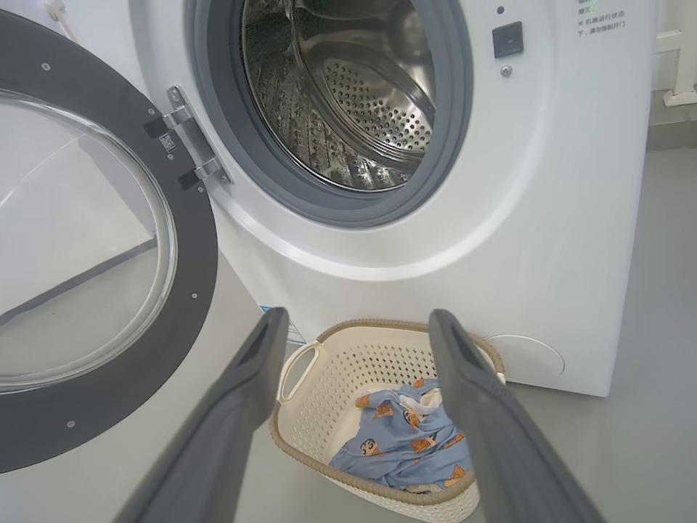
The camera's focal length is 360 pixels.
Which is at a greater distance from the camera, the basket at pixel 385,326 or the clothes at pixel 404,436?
the basket
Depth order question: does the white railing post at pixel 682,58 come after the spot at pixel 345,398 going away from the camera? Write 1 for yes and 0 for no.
1
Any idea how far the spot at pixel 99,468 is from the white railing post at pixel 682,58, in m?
approx. 1.658 m
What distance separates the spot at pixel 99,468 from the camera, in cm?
approx. 70.8 cm
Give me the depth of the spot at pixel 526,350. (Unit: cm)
approx. 47.5 cm
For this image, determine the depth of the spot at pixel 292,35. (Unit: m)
approx. 0.722 m
